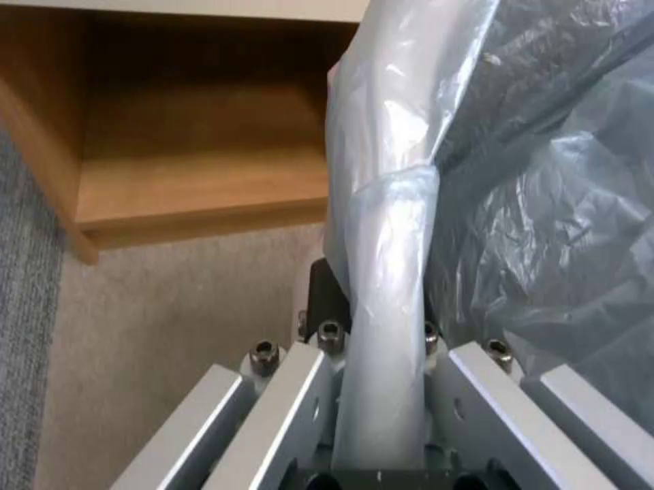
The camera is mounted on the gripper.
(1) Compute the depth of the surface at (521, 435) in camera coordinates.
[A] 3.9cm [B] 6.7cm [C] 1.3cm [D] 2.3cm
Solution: B
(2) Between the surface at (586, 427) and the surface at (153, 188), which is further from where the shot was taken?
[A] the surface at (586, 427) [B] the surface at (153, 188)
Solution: B
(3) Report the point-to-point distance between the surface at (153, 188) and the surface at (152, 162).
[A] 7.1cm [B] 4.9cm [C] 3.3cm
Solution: C
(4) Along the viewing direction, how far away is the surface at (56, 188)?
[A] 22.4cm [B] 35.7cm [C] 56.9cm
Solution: B
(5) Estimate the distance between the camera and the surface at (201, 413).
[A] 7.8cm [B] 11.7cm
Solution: A
